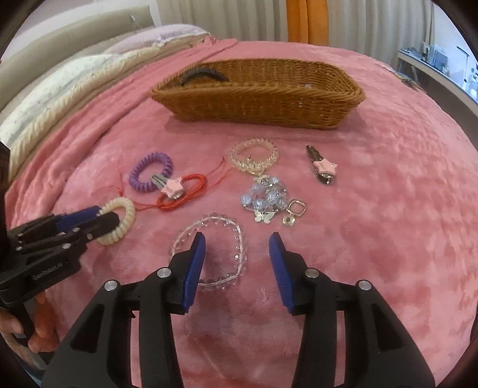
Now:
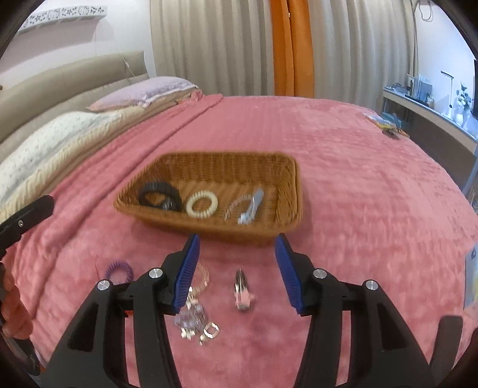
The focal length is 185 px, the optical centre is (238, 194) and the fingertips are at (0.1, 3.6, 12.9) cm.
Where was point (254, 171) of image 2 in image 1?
[297, 76]
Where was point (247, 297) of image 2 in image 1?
[329, 166]
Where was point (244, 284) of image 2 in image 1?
[319, 157]
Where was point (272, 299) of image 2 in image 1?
[353, 171]
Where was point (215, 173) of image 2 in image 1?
[256, 78]
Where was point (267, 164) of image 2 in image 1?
[310, 69]
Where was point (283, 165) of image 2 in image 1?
[326, 71]
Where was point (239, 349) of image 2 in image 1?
[336, 226]
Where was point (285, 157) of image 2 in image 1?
[328, 65]
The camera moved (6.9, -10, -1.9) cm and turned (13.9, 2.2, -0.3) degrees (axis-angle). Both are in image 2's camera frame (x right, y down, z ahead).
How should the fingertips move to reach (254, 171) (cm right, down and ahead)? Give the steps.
Same point in image 1: (297, 76)
Lens distortion: too large to triangulate
Depth ≈ 34.2 cm
Right of the camera = (x - centre x) × depth / focal length = (254 - 238) × 34.2 / 185 = 3.0 cm
Down from the camera = (y - centre y) × depth / focal length = (171 - 194) × 34.2 / 185 = -4.3 cm
From the fingertips = (right, down, depth) - fingertips = (3.0, -4.3, 34.2) - (0.1, 3.6, 12.9) = (2.9, -7.9, 21.3) cm
Between the fingers? no
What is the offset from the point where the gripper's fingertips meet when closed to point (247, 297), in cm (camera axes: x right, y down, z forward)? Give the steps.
Same point in image 1: (329, 166)
Lens distortion: too large to triangulate
Depth ≈ 17.8 cm
Right of the camera ≈ 0.9 cm
Down from the camera ≈ 11.2 cm
From the fingertips = (right, down, depth) - fingertips = (0.9, 11.2, 17.8) - (0.1, 3.6, 12.9) = (0.8, 7.6, 4.9) cm
Between the fingers? no
